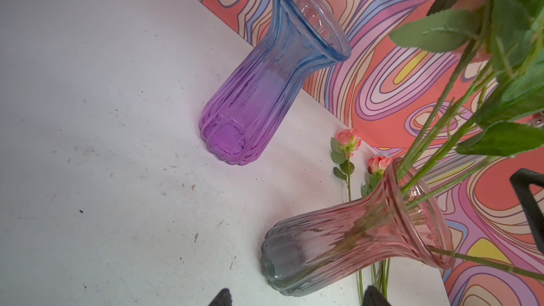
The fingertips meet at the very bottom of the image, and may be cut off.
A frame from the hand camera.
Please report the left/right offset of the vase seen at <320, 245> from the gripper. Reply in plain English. To line the gripper up with the vase seen at <320, 245>, it needs to move 1.2 in right.
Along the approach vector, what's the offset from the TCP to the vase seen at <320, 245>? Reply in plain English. In the gripper's forward direction, the gap from the tips to the vase seen at <320, 245> measures 4.7 in.
